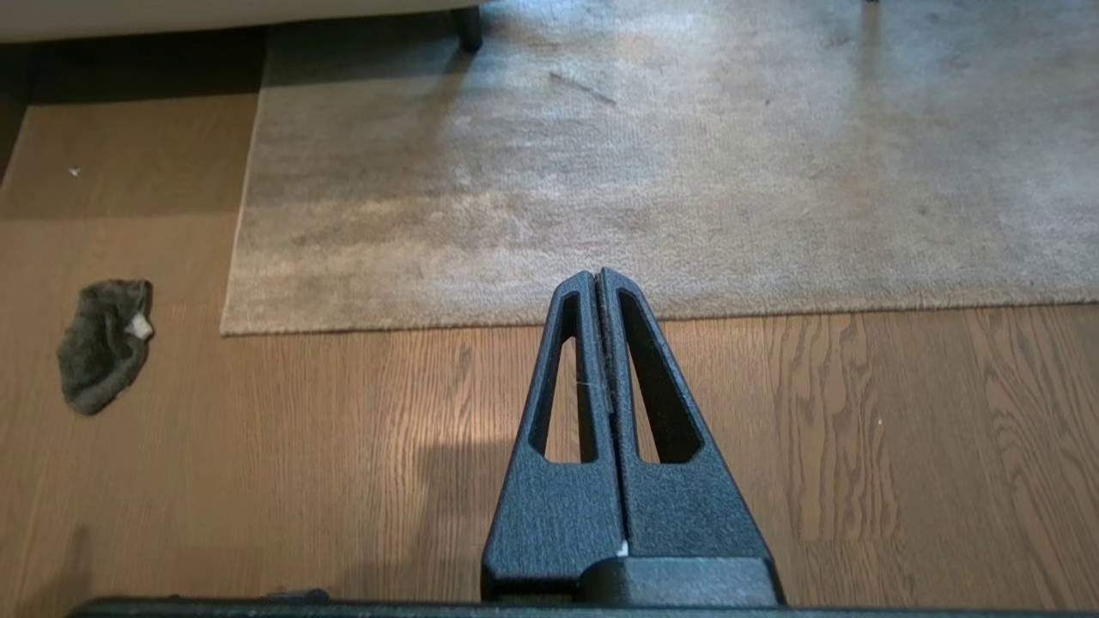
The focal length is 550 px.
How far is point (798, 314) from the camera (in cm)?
70.3
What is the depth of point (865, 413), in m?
0.666
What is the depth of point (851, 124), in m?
0.777
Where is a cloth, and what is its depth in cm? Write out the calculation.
Position in the image: (104, 341)
Opposite edges: (79, 412), (131, 279)
Apparent size = √((131 − 79)² + (412 − 279)²) = 143 px
Actual size ≈ 19.0 cm
Depth = focal length × actual size / apparent size = 550 × 19.0 / 143 = 73.1 cm
